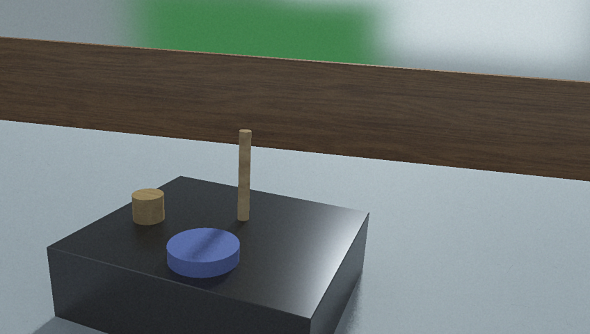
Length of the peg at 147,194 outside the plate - 1.8cm
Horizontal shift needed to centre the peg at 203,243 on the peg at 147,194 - 6.6cm
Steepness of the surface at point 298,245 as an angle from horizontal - 0°
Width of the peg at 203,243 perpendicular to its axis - 4.0cm
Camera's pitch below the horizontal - 19°
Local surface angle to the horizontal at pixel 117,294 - 90°
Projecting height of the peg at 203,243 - 0.9cm
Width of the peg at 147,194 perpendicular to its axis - 2.0cm
